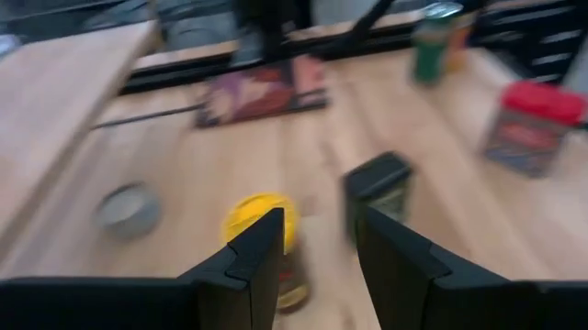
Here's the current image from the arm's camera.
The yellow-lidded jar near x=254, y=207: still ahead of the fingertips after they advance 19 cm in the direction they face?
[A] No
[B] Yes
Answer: [A] No
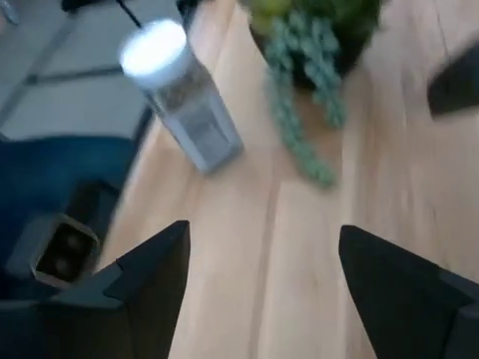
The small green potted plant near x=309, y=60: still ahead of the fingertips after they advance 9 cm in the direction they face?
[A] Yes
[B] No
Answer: [A] Yes
